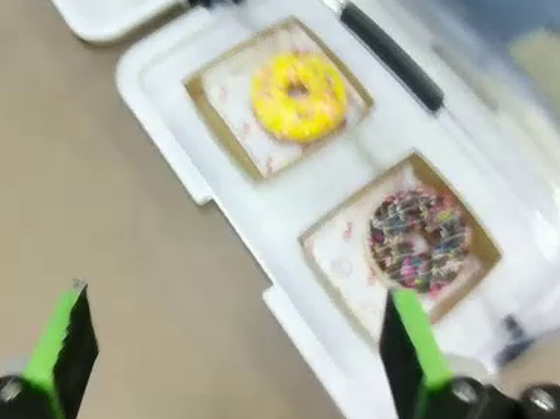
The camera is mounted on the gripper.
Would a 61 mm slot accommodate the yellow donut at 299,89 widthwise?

no

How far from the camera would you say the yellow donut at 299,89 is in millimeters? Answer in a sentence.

From the lens, the yellow donut at 299,89 is about 498 mm away.

